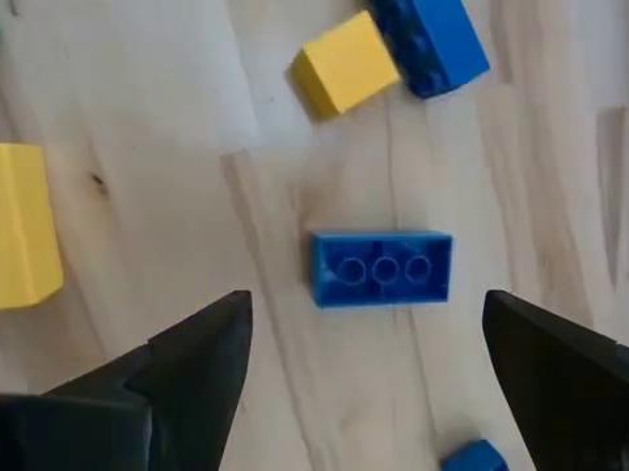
Operator check: the blue block near (383,267) left or right of TCP?
Answer:
right
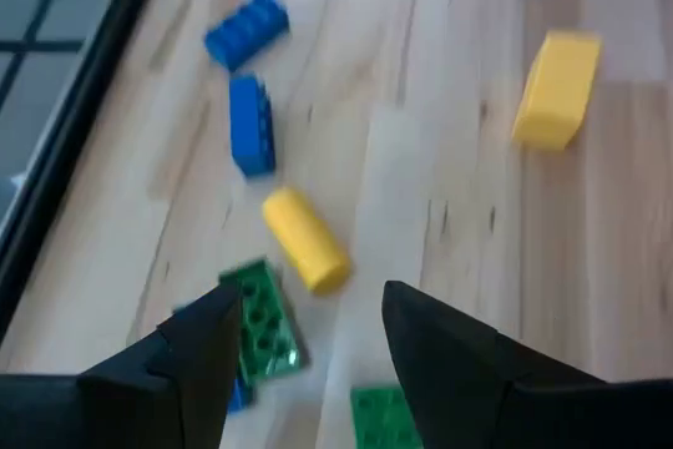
Operator check: the green block near (266,319) left or right of TCP?
Answer:
left
